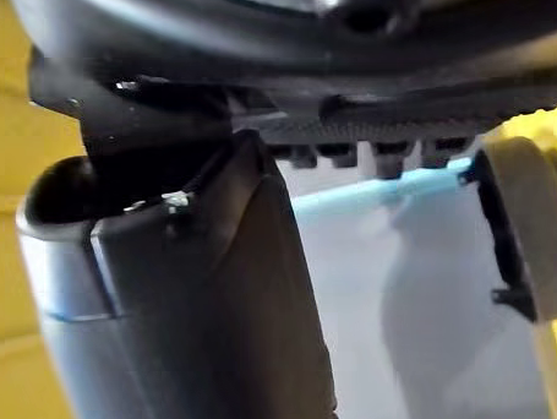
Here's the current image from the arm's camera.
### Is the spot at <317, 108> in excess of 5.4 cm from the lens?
Yes

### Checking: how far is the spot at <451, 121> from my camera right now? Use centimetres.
Its depth is about 7.6 cm.

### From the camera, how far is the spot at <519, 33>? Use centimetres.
Roughly 5.5 cm.

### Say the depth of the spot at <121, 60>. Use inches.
It's 2.6 in away.

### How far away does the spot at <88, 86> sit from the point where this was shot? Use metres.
Around 0.072 m.

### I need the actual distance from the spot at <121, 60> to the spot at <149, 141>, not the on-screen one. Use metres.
About 0.015 m, straight-line.

